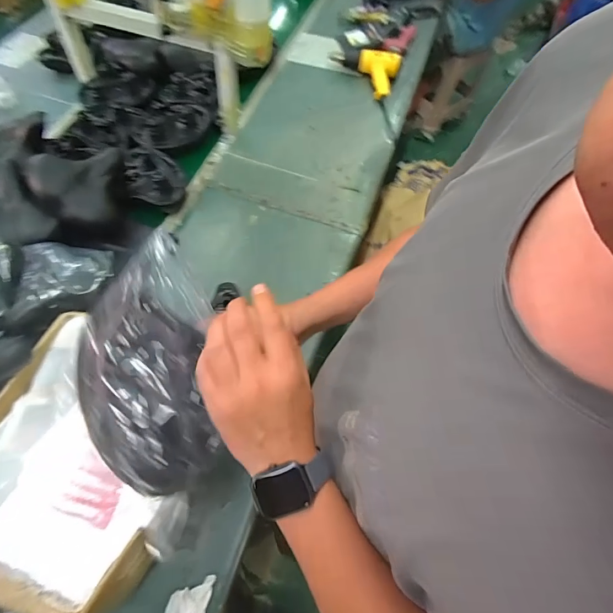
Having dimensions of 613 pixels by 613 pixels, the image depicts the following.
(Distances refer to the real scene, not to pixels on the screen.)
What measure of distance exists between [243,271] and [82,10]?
88.7cm

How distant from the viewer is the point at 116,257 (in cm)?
95.3

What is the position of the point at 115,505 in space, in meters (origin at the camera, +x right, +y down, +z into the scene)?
(-0.333, 0.343, 0.626)

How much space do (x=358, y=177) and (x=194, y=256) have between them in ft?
2.025

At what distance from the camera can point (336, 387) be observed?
37.9 centimetres

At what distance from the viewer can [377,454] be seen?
0.270 m

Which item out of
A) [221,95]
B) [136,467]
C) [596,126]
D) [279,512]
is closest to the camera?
[596,126]

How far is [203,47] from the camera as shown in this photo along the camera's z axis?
1007 millimetres

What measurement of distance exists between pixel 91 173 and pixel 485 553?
110.4 centimetres

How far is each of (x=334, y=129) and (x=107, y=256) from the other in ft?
2.929

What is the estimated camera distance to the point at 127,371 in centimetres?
40.5

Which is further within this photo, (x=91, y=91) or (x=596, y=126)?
(x=91, y=91)

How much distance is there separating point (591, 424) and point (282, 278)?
0.877 meters

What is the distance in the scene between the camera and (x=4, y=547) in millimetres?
559

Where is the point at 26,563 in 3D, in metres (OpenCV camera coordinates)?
(-0.445, 0.408, 0.561)

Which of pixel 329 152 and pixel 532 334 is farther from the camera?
pixel 329 152

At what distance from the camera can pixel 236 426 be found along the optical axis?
0.312m

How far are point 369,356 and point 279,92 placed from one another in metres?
1.346

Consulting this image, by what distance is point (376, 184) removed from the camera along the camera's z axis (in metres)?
1.270

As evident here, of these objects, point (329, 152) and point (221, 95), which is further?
point (329, 152)

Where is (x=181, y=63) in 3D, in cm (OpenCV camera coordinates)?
(-45.3, -87.1, 129.7)

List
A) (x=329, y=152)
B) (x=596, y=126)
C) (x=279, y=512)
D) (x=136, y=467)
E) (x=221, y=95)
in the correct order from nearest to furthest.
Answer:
1. (x=596, y=126)
2. (x=279, y=512)
3. (x=136, y=467)
4. (x=221, y=95)
5. (x=329, y=152)

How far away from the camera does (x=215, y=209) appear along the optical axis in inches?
43.91
